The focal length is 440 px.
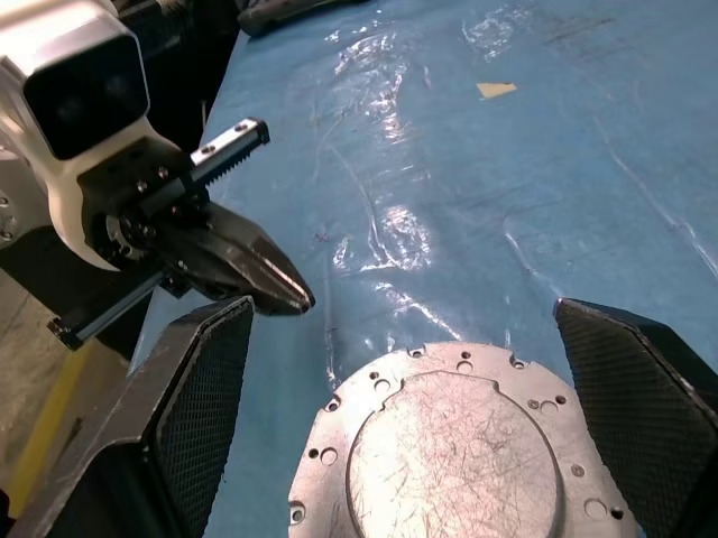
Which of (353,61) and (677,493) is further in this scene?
(353,61)

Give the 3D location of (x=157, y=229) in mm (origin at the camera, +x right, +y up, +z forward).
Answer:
(-77, 16, 174)

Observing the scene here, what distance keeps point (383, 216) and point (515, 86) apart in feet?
0.529

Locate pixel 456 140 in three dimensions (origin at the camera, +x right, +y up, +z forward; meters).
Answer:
(0.073, 0.093, 0.314)

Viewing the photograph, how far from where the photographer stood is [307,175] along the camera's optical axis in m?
0.344

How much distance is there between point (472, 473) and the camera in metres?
0.103

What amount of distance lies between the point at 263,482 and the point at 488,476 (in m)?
0.117

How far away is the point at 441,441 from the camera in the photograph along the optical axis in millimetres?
111

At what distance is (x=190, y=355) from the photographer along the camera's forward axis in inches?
2.87

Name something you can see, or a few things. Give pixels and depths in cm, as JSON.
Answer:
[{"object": "lid", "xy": [454, 454], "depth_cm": 10.8}]

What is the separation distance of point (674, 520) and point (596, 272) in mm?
155

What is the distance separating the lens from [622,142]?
258 mm

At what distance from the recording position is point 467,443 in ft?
0.357

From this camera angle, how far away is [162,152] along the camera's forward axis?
174 millimetres

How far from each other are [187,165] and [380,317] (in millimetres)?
115

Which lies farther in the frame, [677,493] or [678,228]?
[678,228]

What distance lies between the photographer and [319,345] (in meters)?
0.227

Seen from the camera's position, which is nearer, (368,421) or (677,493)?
(677,493)
